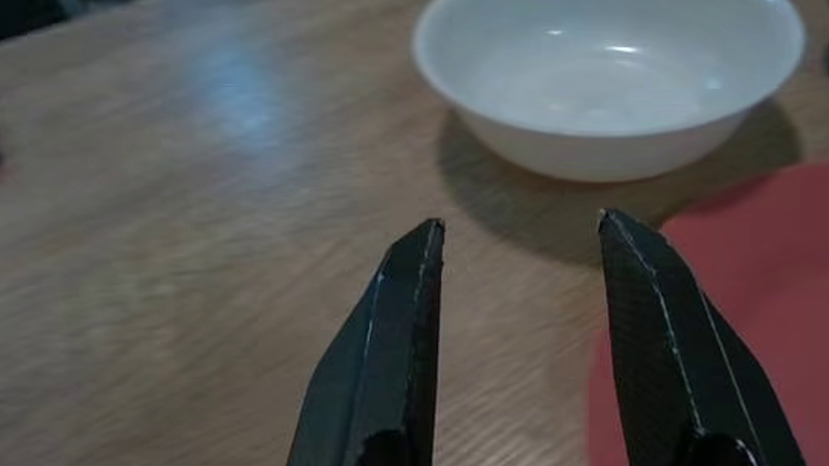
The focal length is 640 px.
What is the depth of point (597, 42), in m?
0.318
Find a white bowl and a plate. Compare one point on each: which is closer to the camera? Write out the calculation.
White bowl: at (597, 63), depth: about 31.3 cm
Plate: at (825, 262), depth: about 21.2 cm
Depths: 21.2 < 31.3
Closer to the camera: plate
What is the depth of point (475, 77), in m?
0.296
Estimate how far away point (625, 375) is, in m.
0.091
